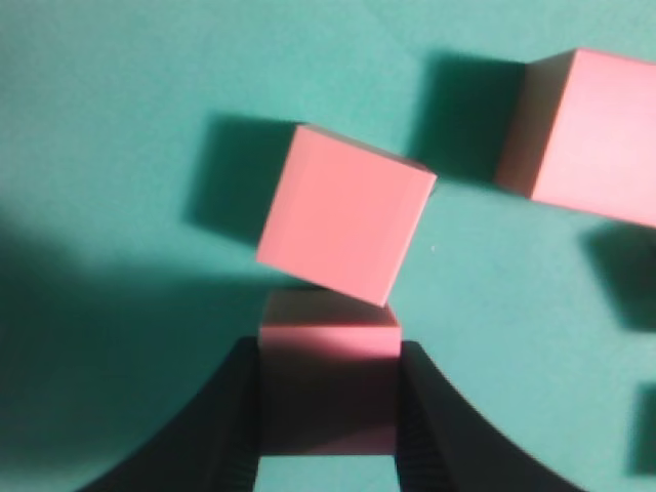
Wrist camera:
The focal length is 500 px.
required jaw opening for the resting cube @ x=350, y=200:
0.030 m.
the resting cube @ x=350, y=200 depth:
0.104 m.
